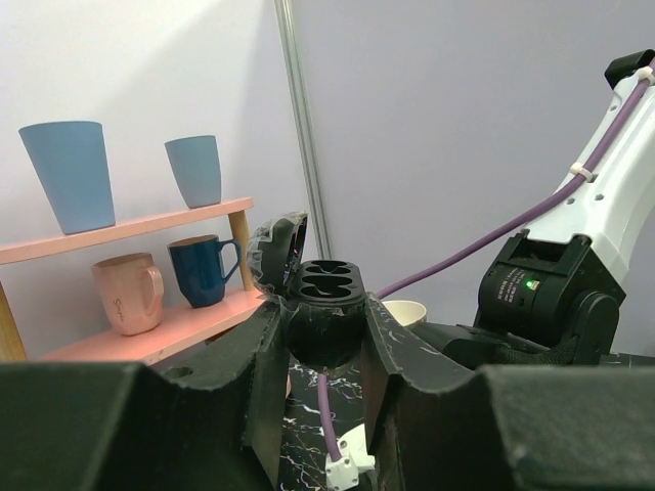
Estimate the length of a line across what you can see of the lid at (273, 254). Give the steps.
Physical size ≈ 2.3 cm
Edges: (267, 295), (280, 218)
Size in pixels = sqrt((280 - 267)^2 + (295 - 218)^2) = 78 px
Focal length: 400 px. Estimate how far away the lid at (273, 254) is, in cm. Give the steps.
Depth = focal length * physical size / size in pixels = 400 * 2.3 / 78 = 11.8 cm
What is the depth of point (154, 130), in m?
0.753
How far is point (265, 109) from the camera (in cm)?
96.5
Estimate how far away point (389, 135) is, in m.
0.916
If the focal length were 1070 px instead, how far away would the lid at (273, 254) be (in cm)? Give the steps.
Depth = focal length * physical size / size in pixels = 1070 * 2.3 / 78 = 31.6 cm
